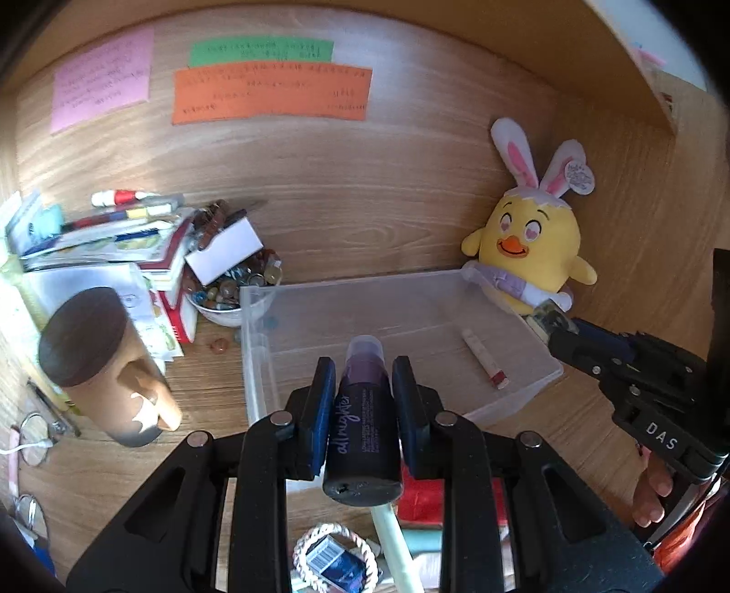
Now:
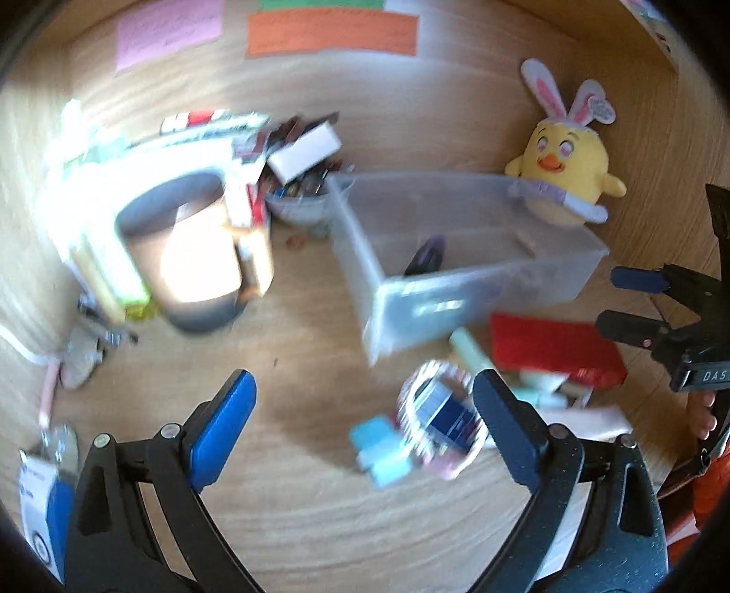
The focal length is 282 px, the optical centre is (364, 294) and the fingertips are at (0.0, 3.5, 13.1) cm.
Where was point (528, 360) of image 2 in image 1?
[433, 514]
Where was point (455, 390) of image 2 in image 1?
[349, 545]
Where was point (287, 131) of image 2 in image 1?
[207, 224]
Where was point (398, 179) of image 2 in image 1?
[324, 287]
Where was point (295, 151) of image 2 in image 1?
[211, 253]
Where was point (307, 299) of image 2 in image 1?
[228, 419]
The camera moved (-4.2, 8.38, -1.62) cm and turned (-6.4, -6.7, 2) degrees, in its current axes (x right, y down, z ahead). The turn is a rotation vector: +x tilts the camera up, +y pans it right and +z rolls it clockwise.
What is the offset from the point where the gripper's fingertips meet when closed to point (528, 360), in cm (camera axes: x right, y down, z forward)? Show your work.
In image 1: (433, 514)
Lens distortion: too large to triangulate
Depth by eye ≈ 16.6 cm
Right of the camera ≈ 11.3 cm
Down from the camera ≈ 4.5 cm
Offset = (right, down, depth) − fingertips = (11.3, 4.5, 16.6) − (0.0, 3.5, 13.1) = (11.3, 1.0, 3.5) cm
Would closing now pinch that exact spot? no
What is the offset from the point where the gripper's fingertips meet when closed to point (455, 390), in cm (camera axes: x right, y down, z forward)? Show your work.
In image 1: (349, 545)
Lens distortion: too large to triangulate
Depth by eye ≈ 15.5 cm
Right of the camera ≈ 5.4 cm
Down from the camera ≈ 5.7 cm
Offset = (right, down, depth) − fingertips = (5.4, 5.7, 15.5) − (0.0, 3.5, 13.1) = (5.4, 2.2, 2.4) cm
Would closing now pinch that exact spot? no
